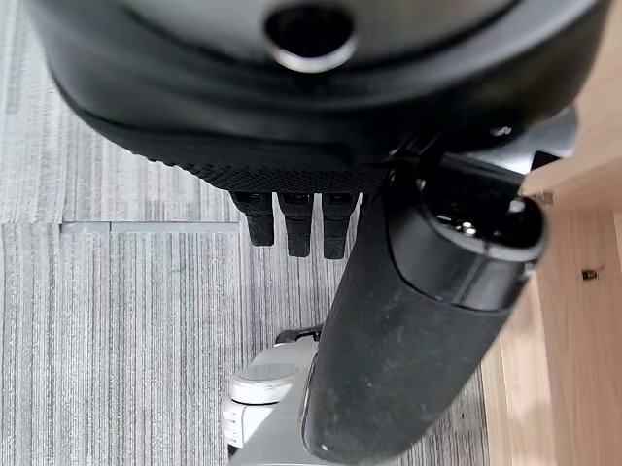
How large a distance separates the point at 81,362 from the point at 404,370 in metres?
0.630

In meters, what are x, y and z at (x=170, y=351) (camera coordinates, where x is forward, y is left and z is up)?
(0.530, 0.272, -0.188)

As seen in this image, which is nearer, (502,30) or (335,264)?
(502,30)

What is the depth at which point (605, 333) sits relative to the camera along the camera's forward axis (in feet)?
2.070

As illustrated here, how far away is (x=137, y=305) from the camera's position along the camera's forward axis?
0.527 meters

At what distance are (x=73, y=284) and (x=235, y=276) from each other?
26.4 centimetres

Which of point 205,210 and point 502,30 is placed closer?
point 502,30

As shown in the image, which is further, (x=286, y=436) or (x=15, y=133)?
(x=15, y=133)

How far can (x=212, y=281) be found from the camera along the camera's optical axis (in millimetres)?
559

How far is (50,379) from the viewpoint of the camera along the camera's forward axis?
48.7 cm

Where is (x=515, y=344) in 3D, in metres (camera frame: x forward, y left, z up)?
(0.592, -0.376, -0.195)

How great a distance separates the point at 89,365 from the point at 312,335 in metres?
0.377

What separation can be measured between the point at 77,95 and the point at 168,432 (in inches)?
24.58

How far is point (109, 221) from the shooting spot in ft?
1.746

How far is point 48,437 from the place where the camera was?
47.5cm

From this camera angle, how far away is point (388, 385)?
0.223 ft

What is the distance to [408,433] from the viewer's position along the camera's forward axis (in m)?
0.074

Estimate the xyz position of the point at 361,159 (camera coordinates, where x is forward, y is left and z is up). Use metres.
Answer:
(0.061, -0.007, 0.018)

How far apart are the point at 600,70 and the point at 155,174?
0.635 meters

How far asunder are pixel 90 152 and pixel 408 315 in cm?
67.0

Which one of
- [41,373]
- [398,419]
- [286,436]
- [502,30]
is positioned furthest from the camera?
[41,373]

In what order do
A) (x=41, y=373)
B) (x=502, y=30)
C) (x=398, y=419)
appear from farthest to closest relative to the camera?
(x=41, y=373)
(x=398, y=419)
(x=502, y=30)

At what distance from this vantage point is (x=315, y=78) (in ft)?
0.154
